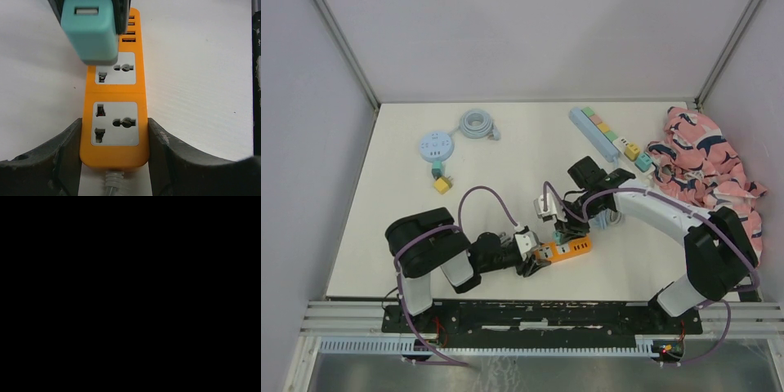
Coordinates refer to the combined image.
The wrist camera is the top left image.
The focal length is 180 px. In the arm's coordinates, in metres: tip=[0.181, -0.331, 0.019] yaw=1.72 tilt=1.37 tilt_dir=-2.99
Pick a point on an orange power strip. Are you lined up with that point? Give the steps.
Orange power strip: at (113, 94)
Spot straight below the gripper: (116, 121)
Offset right in the image ≈ -0.001 m
Offset up in the image ≈ 0.014 m
Image right, in the arm's axes = (cos(yaw), sin(yaw)) = (cos(1.72), sin(1.72)) = (-0.149, 0.989)
Image up, in the arm's axes = (-sin(yaw), cos(yaw)) = (-0.989, -0.149)
Move = offset right × image right + offset up × image up = -0.001 × (-0.149, 0.989) + 0.014 × (-0.989, -0.149) = (-0.014, -0.003) m
New position = tip + move = (0.181, -0.331) + (-0.014, -0.003) = (0.167, -0.334) m
Distance to move = √((-0.014)² + (-0.003)²) = 0.014 m
Lined up (within 0.02 m)? 0.014 < 0.02, so yes
